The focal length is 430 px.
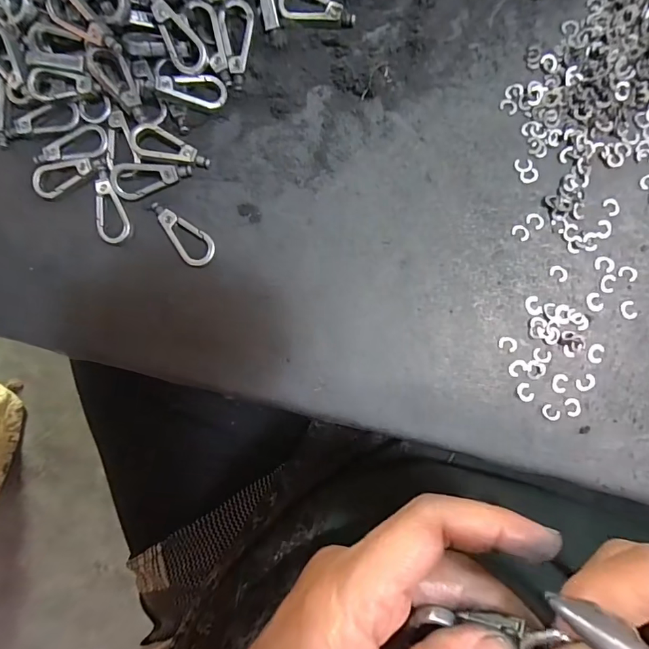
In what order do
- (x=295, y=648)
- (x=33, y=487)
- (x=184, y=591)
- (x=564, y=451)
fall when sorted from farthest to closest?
(x=33, y=487), (x=184, y=591), (x=564, y=451), (x=295, y=648)

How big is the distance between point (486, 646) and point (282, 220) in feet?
0.597

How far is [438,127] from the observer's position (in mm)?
196

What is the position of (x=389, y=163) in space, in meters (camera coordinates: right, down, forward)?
(0.030, -0.074, 0.197)

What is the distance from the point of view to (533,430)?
19.0 cm

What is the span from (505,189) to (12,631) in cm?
129.7

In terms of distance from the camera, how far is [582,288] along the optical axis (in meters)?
0.189

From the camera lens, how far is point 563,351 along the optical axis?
0.620 feet

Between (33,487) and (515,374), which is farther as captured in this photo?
(33,487)

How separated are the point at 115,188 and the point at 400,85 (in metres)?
0.142

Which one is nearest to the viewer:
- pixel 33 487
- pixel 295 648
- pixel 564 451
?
pixel 295 648

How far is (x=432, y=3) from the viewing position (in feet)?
0.642

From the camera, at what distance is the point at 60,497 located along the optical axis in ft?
3.137

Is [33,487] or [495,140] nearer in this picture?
[495,140]

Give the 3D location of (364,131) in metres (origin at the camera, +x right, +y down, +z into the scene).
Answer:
(0.019, -0.090, 0.199)

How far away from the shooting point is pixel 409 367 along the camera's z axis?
197 mm

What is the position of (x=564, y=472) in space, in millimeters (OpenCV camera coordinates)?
(107, 66, 189)

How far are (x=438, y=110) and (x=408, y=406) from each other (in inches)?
5.40

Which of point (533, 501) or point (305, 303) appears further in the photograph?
point (533, 501)

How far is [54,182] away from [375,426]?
7.55 inches

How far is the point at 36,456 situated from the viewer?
94.0 cm

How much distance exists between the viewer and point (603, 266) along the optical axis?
0.188 metres

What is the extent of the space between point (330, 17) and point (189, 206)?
108mm
